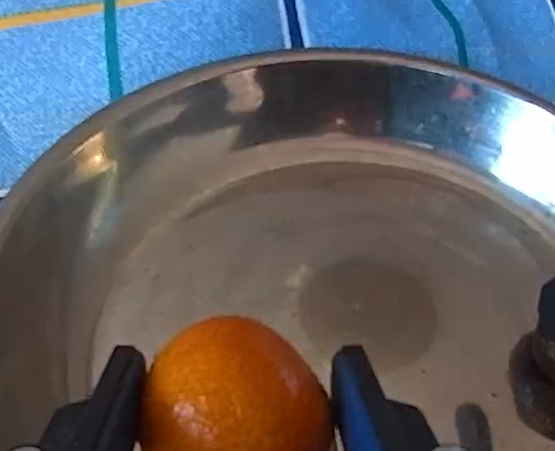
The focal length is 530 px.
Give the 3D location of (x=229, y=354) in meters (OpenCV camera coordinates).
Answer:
(-0.010, 0.026, 0.104)

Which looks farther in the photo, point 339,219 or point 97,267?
point 339,219

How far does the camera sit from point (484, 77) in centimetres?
20.4

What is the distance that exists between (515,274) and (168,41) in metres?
0.164

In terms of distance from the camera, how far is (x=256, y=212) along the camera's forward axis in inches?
7.64

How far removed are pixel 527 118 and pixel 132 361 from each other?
0.577ft

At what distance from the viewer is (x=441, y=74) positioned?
20.6 centimetres

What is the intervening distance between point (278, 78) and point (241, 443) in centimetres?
14.7

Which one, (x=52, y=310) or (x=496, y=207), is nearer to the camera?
(x=52, y=310)

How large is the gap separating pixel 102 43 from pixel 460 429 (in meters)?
0.194

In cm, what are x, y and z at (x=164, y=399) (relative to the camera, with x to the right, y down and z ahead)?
(-2.3, 3.6, 10.2)

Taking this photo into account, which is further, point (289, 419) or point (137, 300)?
point (137, 300)

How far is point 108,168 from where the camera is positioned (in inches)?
6.80

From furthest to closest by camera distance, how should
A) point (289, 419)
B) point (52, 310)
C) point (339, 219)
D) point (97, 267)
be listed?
point (339, 219), point (97, 267), point (52, 310), point (289, 419)

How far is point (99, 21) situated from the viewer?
0.664 feet

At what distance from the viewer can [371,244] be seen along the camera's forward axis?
0.187 m

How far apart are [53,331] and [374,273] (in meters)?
0.106

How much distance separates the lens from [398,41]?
0.724 ft

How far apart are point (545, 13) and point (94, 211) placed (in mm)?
247

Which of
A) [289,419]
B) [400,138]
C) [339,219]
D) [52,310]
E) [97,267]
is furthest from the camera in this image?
[400,138]

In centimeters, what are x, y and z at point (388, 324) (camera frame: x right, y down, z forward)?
(3.6, 3.2, 16.4)

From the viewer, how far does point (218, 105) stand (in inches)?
7.74

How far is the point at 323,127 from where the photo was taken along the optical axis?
21.3 centimetres
